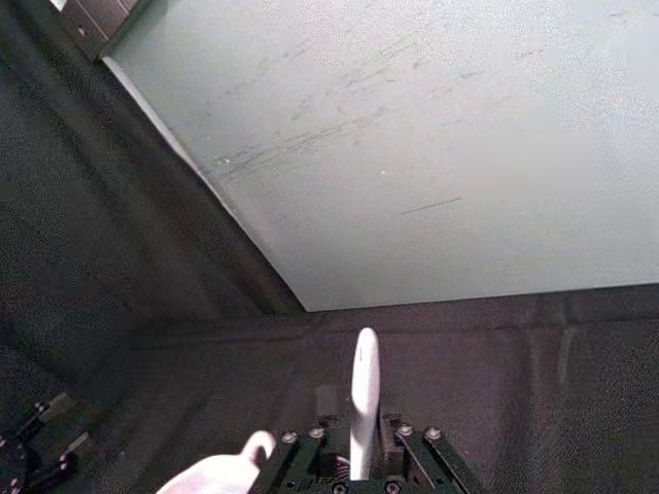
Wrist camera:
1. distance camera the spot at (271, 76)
69.1 cm.
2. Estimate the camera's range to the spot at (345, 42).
60.2 cm.
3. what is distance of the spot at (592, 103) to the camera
51.9 cm.
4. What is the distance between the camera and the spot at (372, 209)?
78.5 cm.
